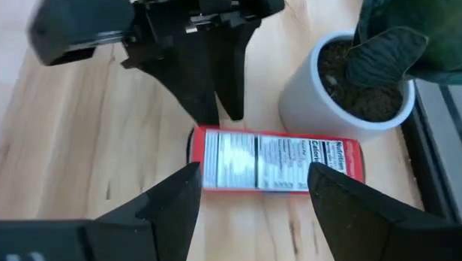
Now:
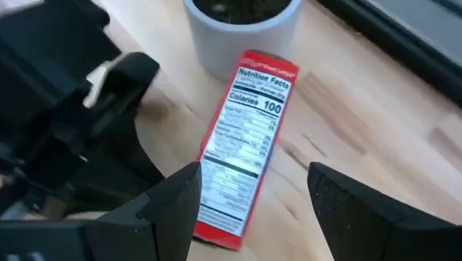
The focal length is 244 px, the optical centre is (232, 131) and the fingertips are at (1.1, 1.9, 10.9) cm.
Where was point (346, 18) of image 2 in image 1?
[413, 159]
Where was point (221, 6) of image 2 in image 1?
[334, 80]
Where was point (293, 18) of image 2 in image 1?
[376, 132]
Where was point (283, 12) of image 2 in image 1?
[375, 124]
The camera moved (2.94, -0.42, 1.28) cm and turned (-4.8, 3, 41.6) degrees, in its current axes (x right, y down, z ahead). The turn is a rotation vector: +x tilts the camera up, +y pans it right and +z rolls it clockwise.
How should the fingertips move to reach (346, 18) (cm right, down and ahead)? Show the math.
Same point in image 1: (413, 159)
Lens distortion: small, but the shift is too small to rely on once the turn is undone
Depth: about 26.6 cm
Right of the camera = (x - centre x) * depth / focal length = (346 - 232) * 26.6 / 244 = 12.4 cm
Down from the camera = (y - centre y) * depth / focal length = (18 - 131) * 26.6 / 244 = -12.3 cm
From the fingertips = (right, down, depth) - fingertips = (12.4, -12.3, 26.6) - (1.1, 1.9, 10.9) = (11.3, -14.2, 15.7) cm
Would the fingertips close on that exact spot? no
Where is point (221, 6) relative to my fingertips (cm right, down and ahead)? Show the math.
Same point in image 1: (334, 80)
Lens distortion: small
Without the rotation = (334, 80) rotated by (4.8, -3, -41.6) degrees = (256, 9)
Parallax in x = 256 - 221 = 35 px
Pixels from centre = 256 - 232 = 24 px
Depth = (focal length * move right - pixels from centre * move ahead) / parallax = (244 * 2.94 - 24 * 1.28) / 35 = (717.36 - 30.72) / 35 = 686.64 / 35 = 19.6 cm
Right of the camera = (x - centre x) * depth / focal length = (221 - 232) * 19.6 / 244 = -0.9 cm
Down from the camera = (y - centre y) * depth / focal length = (6 - 131) * 19.6 / 244 = -10.0 cm
From the fingertips = (right, down, depth) - fingertips = (-0.9, -10.0, 19.6) - (1.1, 1.9, 10.9) = (-2.0, -11.9, 8.7) cm
Would the fingertips close on that exact spot? no
